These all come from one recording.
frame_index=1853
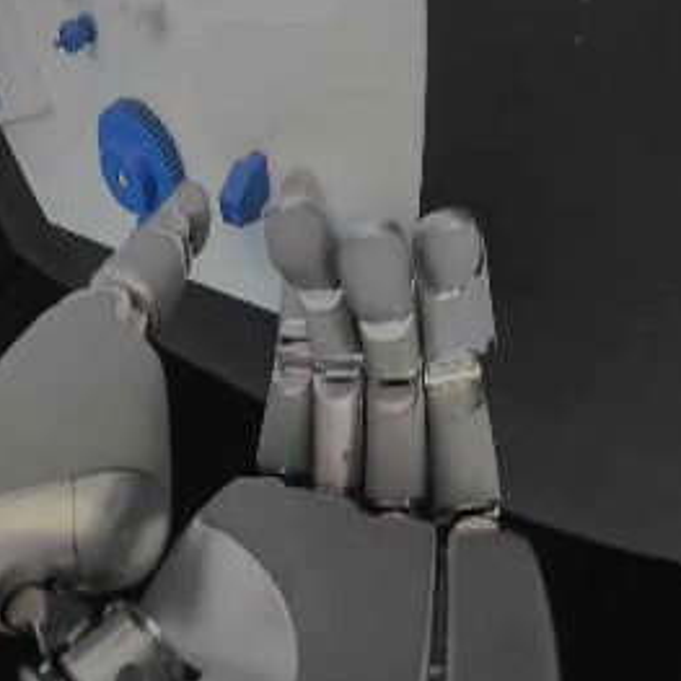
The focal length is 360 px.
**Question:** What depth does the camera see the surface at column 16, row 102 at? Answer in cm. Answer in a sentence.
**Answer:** It's roughly 15.2 cm from the lens.

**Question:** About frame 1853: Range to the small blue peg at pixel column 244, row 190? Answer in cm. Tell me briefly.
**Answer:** About 12.2 cm.

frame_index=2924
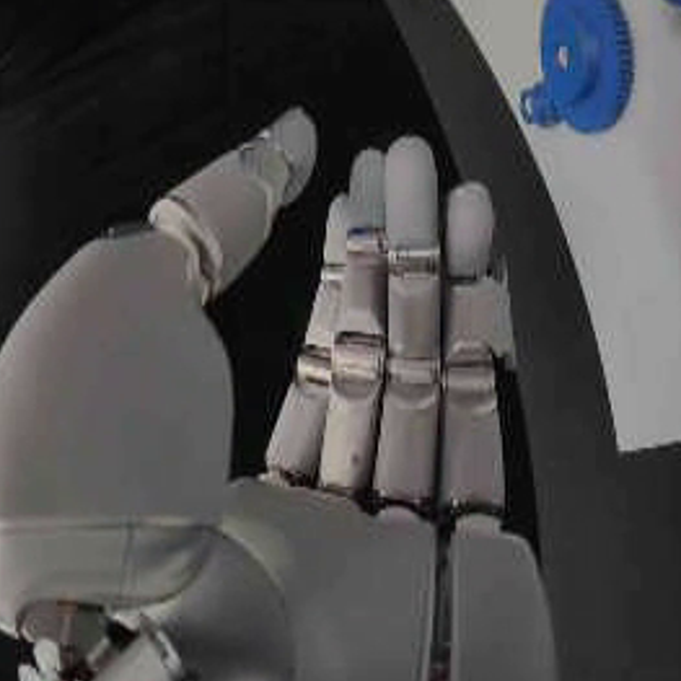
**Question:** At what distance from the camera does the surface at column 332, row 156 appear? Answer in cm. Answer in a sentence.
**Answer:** I'd say 67.6 cm.

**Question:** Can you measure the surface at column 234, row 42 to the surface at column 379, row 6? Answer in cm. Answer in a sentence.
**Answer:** My estimate is 39.8 cm.

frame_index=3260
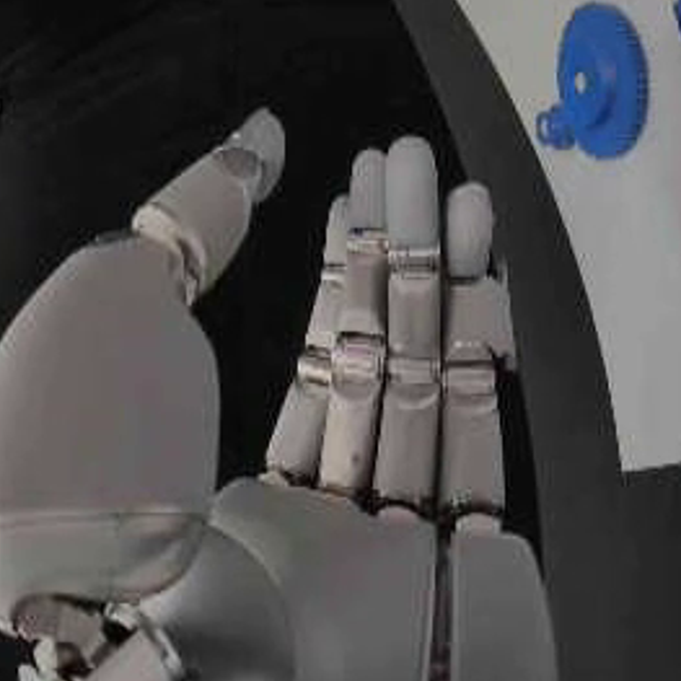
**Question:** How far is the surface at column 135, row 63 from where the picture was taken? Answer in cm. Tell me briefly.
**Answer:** About 82.2 cm.

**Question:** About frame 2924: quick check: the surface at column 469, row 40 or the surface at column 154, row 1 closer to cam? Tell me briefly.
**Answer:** Looks like the surface at column 469, row 40.

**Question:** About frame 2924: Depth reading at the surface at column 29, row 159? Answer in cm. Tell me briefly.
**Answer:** 78.4 cm, roughly.

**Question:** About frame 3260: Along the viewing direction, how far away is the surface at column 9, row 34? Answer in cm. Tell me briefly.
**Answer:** Depth: 72.3 cm.

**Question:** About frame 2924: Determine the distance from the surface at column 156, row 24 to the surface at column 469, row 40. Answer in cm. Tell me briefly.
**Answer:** ~107.3 cm

